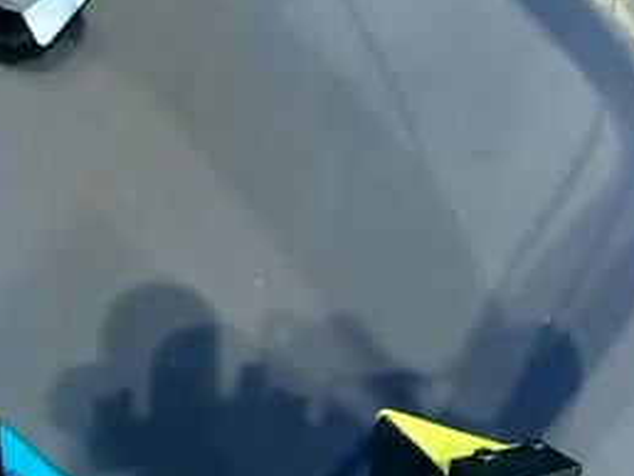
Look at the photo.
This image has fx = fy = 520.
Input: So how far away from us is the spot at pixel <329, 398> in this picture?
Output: About 32.1 cm.
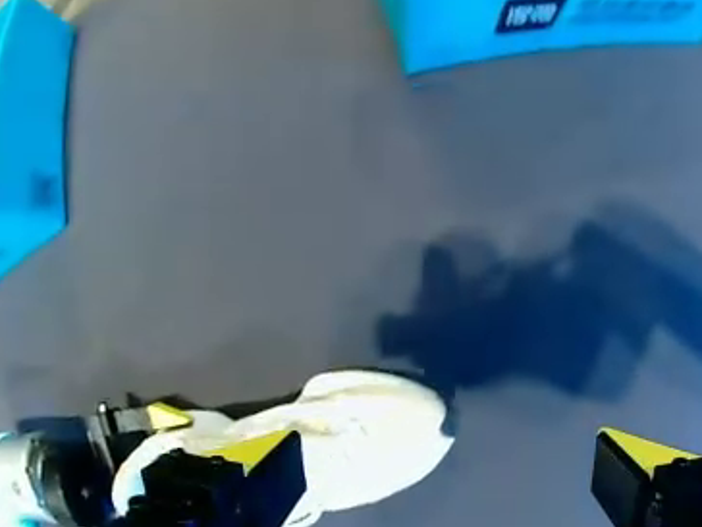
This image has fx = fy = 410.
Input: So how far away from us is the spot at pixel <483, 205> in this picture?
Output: About 32.6 cm.
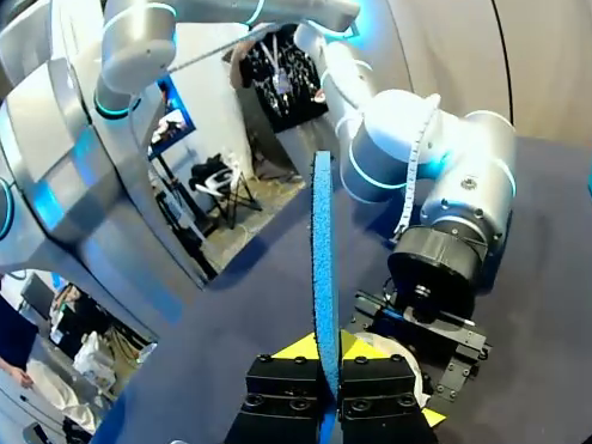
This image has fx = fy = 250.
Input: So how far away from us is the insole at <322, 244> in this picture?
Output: About 9.3 cm.
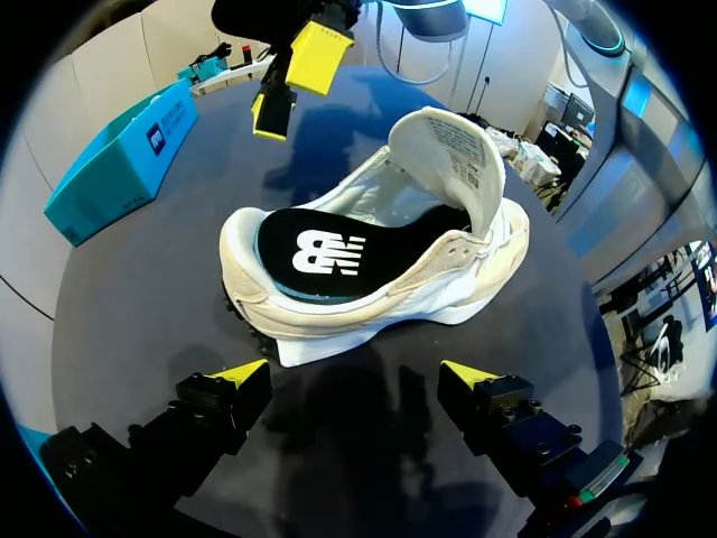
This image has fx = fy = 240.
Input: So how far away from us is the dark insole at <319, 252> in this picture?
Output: About 13.4 cm.
